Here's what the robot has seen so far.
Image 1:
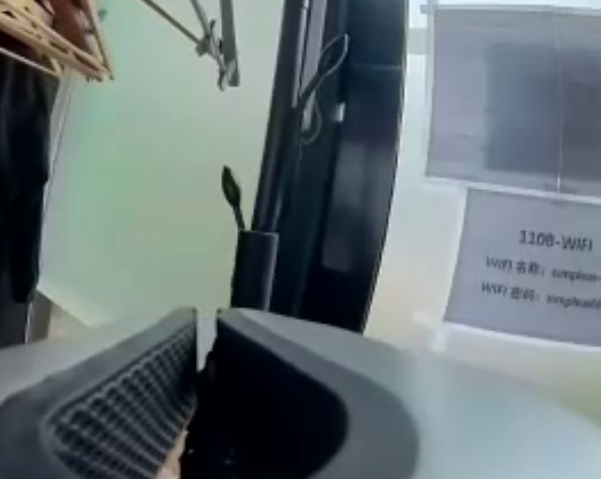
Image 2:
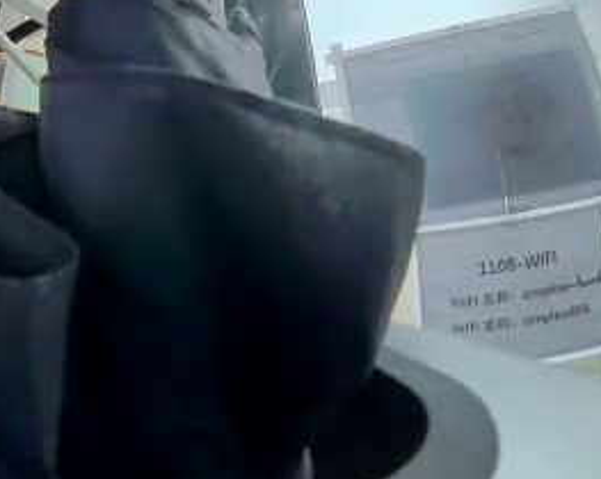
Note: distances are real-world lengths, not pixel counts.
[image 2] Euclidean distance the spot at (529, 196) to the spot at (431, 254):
16.6 centimeters.
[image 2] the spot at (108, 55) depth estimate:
5.1 centimeters.
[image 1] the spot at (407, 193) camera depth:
58.1 centimeters.
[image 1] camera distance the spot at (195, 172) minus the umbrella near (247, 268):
43.7 centimeters.
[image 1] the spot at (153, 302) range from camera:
77.1 centimeters.
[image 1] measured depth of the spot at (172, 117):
73.4 centimeters.
